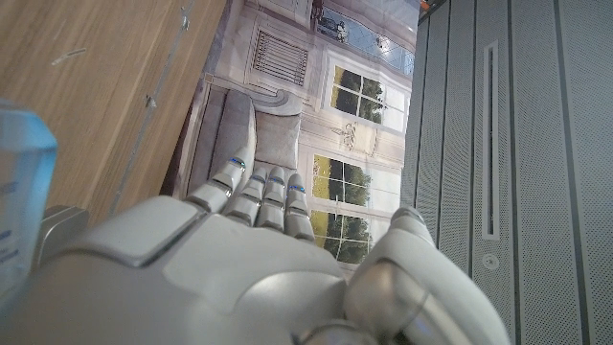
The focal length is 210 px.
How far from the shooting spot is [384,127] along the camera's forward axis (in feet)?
2.96

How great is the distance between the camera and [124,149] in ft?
1.07

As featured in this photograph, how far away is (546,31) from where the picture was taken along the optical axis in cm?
111.7

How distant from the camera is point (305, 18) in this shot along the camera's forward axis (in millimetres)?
815

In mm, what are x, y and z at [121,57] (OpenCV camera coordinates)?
(-223, -134, 255)

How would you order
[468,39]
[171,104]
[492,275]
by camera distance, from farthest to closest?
1. [468,39]
2. [492,275]
3. [171,104]

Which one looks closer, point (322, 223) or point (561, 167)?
point (322, 223)

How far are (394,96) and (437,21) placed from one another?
1432mm

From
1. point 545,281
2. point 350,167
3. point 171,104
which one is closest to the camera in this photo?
point 171,104

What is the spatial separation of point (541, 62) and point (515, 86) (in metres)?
0.13

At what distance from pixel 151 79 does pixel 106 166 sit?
14.6cm

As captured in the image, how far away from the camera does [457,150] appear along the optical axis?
1.41 meters

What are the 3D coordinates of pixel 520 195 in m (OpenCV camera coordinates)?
(1.086, 0.078, 1.088)

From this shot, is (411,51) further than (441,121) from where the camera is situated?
No

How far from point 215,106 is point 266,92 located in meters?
0.17

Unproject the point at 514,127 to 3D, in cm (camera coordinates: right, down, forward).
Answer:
(112.9, -26.0, 116.3)

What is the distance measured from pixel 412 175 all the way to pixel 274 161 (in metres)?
1.33

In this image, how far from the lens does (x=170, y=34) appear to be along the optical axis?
364 millimetres

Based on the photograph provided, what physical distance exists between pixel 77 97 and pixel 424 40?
7.659 ft

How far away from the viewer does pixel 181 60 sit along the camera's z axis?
0.45 meters

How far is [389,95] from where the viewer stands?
0.92 meters

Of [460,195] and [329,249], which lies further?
[460,195]

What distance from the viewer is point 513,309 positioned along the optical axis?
102.4 cm
